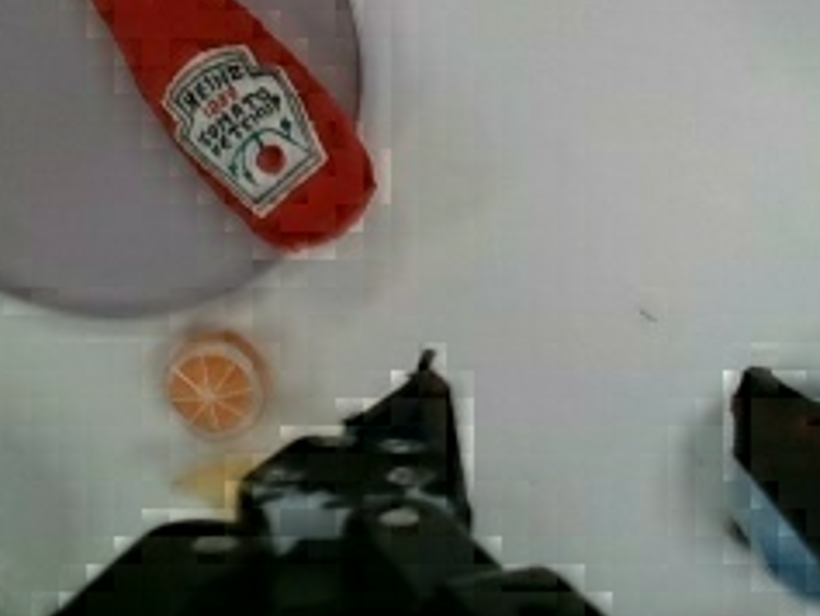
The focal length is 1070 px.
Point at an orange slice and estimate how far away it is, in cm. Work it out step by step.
Location: (216, 378)
Endpoints: (216, 333), (216, 437)
Size in pixels = 437 − 333 = 104 px
Actual size ≈ 5.1 cm
Depth = focal length × actual size / size in pixels = 1070 × 5.1 / 104 = 52.5 cm
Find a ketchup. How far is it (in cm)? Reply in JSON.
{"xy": [261, 133], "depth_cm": 47.1}
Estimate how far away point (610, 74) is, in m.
0.54
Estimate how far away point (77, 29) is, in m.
0.52
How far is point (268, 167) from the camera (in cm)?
47.1
